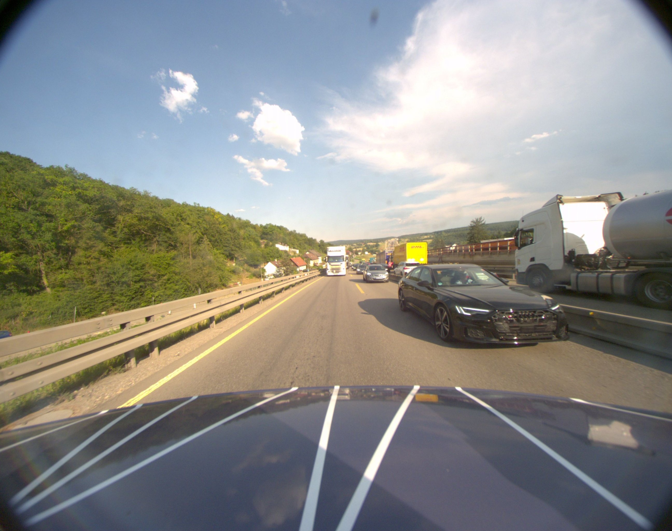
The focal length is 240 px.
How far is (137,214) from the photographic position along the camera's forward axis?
53.4 metres

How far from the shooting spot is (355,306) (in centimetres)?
923

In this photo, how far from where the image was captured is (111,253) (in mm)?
48586

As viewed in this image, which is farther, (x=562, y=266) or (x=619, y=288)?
(x=562, y=266)

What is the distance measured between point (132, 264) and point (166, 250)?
62.6ft

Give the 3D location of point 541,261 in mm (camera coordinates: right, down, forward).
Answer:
(8465, -285, 9797)

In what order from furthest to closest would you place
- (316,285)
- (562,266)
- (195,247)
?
(195,247)
(316,285)
(562,266)

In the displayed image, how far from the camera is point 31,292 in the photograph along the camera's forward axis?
135 feet

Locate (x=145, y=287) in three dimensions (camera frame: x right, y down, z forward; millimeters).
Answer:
(-37475, 3736, 46158)

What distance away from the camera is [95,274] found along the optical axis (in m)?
47.3

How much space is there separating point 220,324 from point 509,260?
94.6ft

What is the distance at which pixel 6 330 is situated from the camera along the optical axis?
3114cm

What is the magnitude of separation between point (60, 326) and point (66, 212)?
59.6ft

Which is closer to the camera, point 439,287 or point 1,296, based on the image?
point 439,287

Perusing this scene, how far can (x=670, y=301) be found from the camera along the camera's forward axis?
20.7ft

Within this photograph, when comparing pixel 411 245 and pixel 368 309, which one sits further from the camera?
pixel 411 245

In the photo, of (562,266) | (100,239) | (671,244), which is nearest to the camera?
(671,244)

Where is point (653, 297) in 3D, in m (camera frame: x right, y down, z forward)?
(8.76, 0.82, 6.55)

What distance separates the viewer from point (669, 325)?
5347 millimetres

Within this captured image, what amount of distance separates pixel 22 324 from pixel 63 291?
24.0 ft

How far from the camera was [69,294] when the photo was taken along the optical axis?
37496mm

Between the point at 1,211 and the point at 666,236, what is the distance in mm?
61483

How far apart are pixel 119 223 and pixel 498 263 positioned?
73.2m
